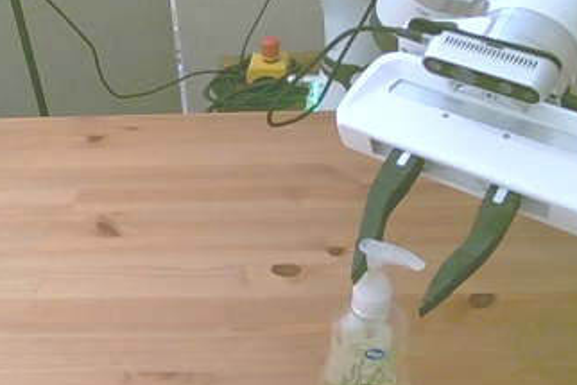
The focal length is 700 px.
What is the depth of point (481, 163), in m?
0.474
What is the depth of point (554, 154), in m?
0.463
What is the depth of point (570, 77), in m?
0.496
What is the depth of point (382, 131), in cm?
50.9
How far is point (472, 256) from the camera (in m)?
0.459
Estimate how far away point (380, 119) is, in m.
0.515
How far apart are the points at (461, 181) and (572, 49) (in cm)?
12.1
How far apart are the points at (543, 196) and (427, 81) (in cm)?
12.2
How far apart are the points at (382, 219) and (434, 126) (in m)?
0.079
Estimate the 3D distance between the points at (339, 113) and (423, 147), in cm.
7.1
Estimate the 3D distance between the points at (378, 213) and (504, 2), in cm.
18.6
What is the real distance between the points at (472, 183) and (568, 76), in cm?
10.1
